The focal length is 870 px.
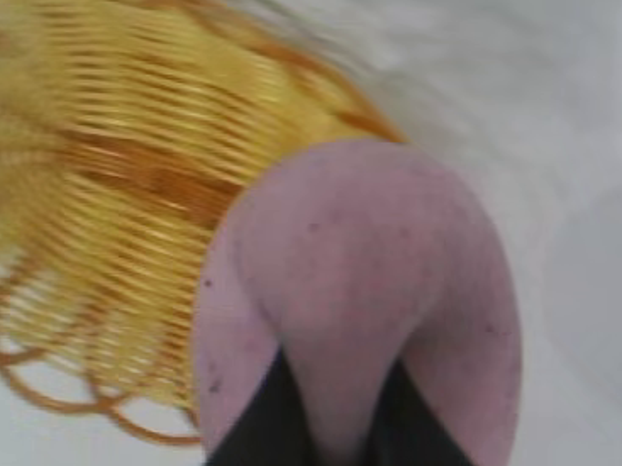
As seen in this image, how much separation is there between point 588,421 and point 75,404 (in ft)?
0.565

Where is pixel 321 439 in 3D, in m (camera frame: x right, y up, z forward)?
(0.001, -0.022, 0.096)

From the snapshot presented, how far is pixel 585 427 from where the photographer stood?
27.0cm

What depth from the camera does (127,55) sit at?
257mm

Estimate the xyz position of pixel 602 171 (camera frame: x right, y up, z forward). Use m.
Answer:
(0.087, 0.018, 0.257)

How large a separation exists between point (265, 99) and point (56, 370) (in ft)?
0.426

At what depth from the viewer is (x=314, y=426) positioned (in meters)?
0.098

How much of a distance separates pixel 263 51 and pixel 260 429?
0.171 meters

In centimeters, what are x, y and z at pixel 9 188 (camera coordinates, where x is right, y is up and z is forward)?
(-9.5, 1.4, 27.9)

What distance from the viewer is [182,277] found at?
26.5 cm

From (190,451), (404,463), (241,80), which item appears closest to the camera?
(404,463)

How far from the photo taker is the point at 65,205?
0.271 meters

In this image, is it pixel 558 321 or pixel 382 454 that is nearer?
pixel 382 454

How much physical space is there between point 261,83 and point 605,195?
0.108m

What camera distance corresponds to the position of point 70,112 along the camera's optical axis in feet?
0.876

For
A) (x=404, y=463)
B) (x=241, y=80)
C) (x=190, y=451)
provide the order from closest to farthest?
(x=404, y=463)
(x=241, y=80)
(x=190, y=451)

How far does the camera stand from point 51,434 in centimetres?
31.7

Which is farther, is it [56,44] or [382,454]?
[56,44]

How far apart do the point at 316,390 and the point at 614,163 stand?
180 mm

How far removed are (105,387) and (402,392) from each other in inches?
8.39

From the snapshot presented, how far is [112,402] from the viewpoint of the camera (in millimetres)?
304

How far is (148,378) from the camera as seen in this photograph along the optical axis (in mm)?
274
